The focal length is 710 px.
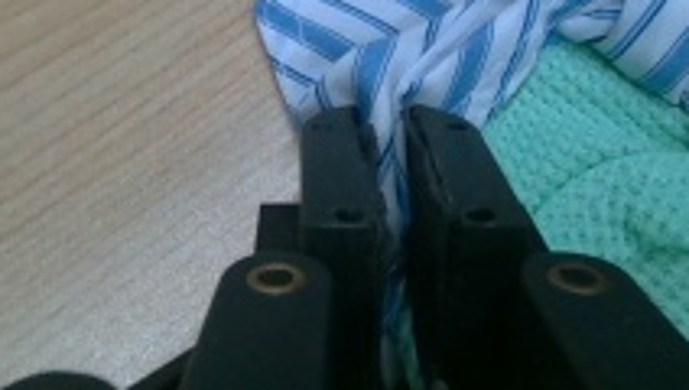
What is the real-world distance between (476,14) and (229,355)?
62 mm

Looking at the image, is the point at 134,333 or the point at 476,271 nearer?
the point at 476,271

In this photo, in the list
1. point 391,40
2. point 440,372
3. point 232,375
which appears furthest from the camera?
point 391,40

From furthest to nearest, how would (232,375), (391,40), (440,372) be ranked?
(391,40) → (440,372) → (232,375)

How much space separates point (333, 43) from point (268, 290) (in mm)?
49

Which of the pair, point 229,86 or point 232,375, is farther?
point 229,86

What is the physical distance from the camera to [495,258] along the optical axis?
0.07 metres

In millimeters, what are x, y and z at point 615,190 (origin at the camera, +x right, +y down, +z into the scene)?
(35, -1, 94)

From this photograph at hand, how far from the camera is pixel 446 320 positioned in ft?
0.25

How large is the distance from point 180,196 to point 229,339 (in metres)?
0.06

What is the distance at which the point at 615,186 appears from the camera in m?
0.09

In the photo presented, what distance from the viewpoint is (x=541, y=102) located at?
0.10 meters

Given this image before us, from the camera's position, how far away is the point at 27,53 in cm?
11.7

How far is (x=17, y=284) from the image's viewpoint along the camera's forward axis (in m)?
0.11

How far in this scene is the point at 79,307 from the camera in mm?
108

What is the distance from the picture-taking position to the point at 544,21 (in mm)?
98

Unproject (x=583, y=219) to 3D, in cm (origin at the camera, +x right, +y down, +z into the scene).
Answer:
(3.1, 0.3, 9.4)

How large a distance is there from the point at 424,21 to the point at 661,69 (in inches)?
1.29

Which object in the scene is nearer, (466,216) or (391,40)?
(466,216)

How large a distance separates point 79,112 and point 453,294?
7.3 centimetres

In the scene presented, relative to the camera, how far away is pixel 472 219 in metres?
0.07

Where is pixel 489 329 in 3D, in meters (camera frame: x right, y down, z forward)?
(0.015, 0.014, 0.077)
